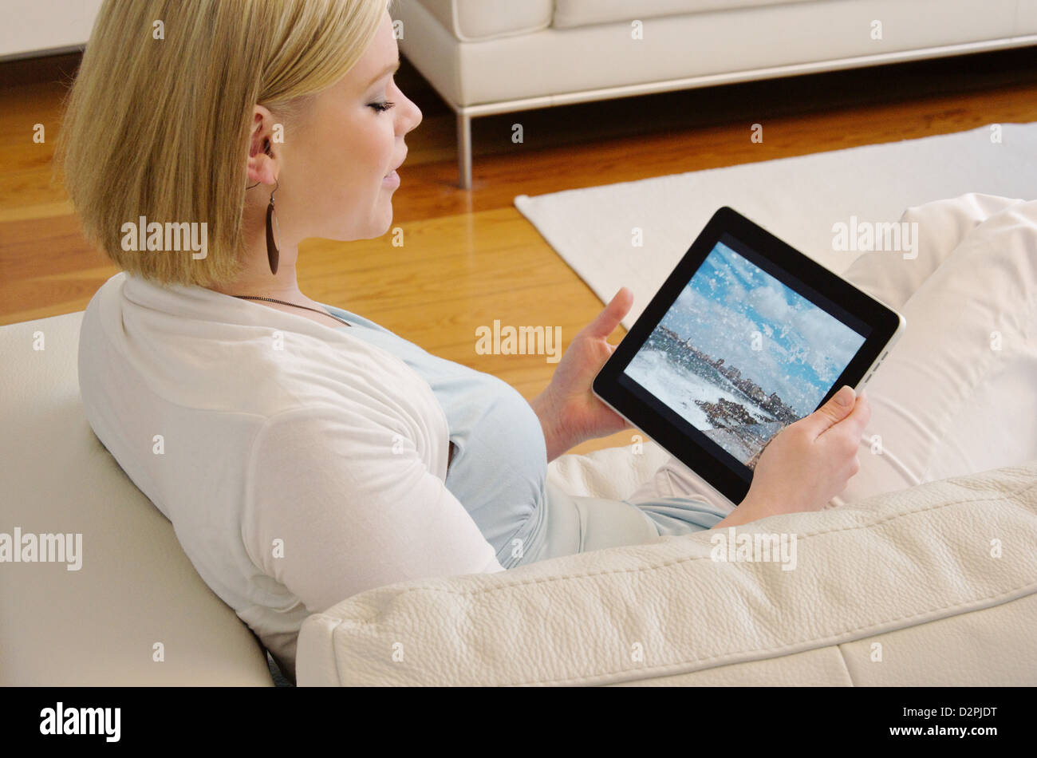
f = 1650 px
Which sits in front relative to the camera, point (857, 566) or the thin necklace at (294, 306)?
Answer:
Point (857, 566)
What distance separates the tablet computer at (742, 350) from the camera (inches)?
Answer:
58.5 in
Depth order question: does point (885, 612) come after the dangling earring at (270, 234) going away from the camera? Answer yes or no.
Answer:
No
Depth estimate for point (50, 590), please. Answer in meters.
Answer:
1.188 m
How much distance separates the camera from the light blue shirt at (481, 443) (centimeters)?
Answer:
135.9 cm
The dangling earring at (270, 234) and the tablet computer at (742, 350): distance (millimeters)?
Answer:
435 mm
